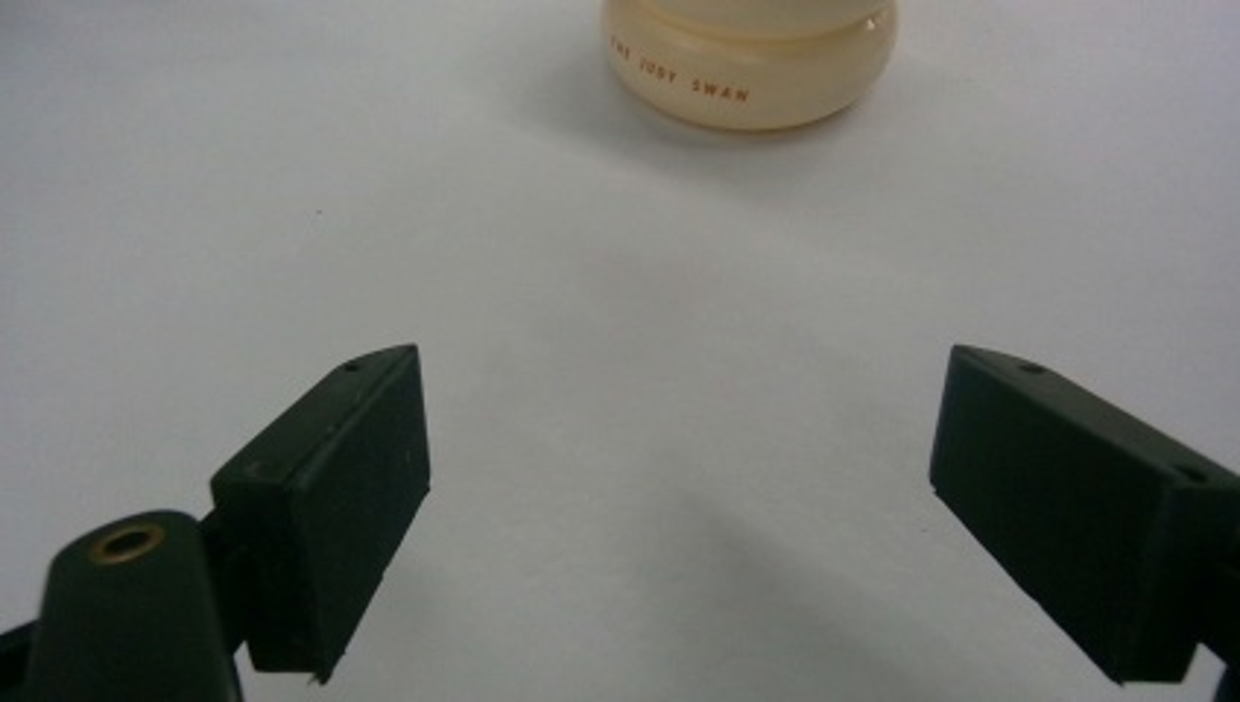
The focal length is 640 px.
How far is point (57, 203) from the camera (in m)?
0.206
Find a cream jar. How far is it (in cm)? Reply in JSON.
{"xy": [741, 65], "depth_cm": 19.1}
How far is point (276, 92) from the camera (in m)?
0.238
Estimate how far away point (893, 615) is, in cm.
13.0
